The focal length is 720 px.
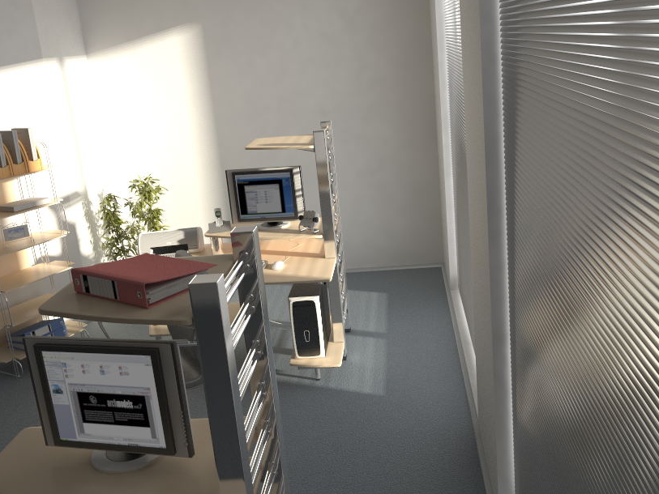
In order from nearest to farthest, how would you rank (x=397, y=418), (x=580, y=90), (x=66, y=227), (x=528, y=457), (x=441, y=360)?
(x=580, y=90) < (x=528, y=457) < (x=397, y=418) < (x=441, y=360) < (x=66, y=227)

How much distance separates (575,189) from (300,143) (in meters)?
3.15

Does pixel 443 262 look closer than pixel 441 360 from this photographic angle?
No

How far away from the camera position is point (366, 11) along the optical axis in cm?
599

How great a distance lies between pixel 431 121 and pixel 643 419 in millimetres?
5202

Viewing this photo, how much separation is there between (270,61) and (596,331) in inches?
202

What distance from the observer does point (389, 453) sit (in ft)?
12.4

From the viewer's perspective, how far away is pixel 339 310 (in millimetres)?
4782

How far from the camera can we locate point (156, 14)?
6157 millimetres

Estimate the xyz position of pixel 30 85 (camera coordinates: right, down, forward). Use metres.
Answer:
(-2.25, -1.22, 5.48)

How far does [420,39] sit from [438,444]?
358cm

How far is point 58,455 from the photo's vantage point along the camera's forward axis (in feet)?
7.83

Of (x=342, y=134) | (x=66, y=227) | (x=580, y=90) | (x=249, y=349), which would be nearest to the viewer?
(x=580, y=90)

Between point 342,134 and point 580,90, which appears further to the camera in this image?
point 342,134

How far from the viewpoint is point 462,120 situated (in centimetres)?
431

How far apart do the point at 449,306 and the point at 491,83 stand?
3.19 meters

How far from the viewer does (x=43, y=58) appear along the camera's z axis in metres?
5.56

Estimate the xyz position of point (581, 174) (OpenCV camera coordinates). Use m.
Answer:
(0.54, -0.15, 1.51)

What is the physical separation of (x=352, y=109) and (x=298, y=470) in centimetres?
347

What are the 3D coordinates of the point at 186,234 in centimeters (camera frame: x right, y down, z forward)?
(-100, -9, 509)

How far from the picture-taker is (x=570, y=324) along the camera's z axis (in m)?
1.74

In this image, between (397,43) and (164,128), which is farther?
(164,128)

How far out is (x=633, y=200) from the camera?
3.86ft
